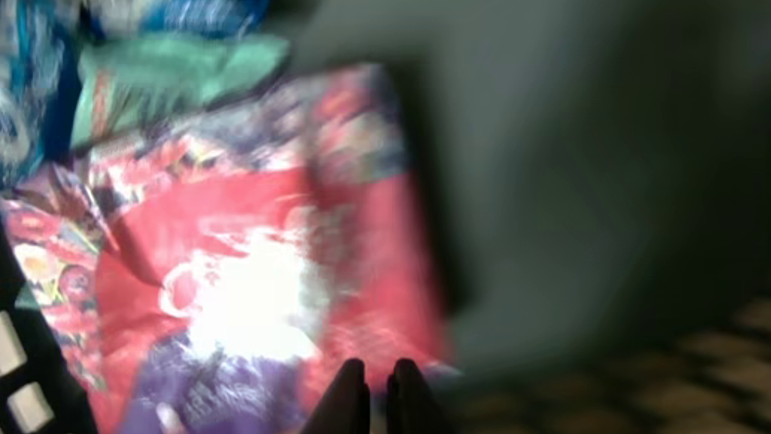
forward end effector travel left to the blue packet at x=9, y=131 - 11.0 cm
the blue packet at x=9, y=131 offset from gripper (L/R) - left: 14.1 cm
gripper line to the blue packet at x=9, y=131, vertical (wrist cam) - up: 1.9 cm
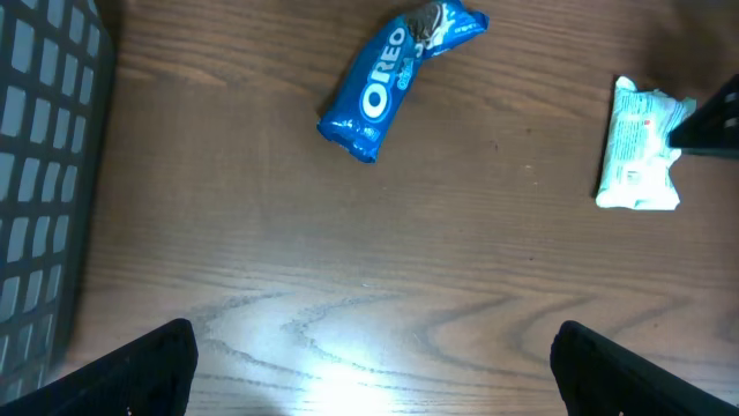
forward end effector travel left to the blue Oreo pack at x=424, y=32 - 28.0 cm
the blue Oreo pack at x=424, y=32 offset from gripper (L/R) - right: 4.4 cm
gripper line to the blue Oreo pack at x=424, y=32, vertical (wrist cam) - up: 6.7 cm
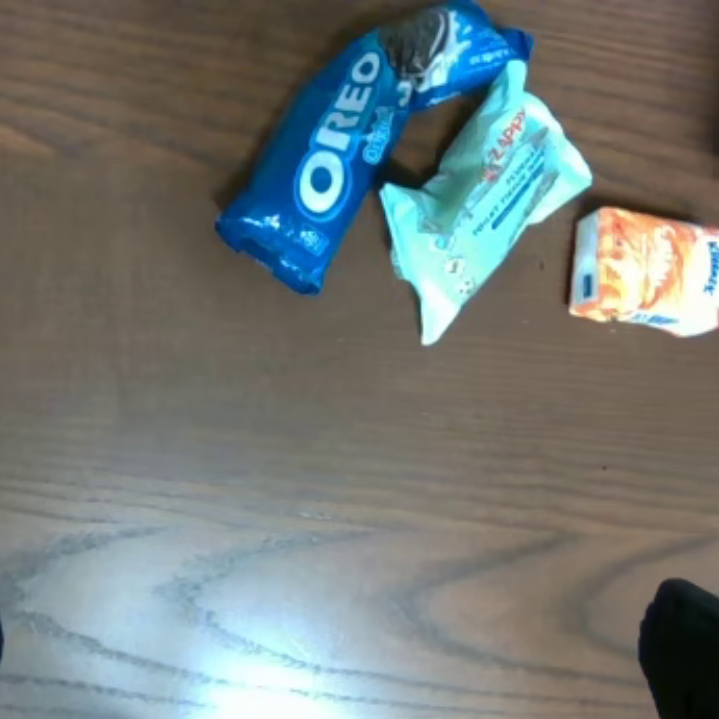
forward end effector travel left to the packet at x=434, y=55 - 28.1 cm
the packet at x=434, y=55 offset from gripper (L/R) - right: 5.5 cm
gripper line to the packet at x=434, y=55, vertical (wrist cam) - up: 6.8 cm
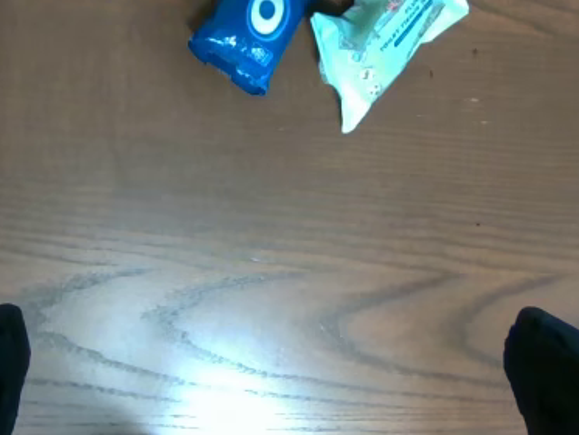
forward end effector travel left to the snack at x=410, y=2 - 26.0 cm
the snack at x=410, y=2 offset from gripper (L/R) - right: 9.3 cm
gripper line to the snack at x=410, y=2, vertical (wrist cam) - up: 1.9 cm
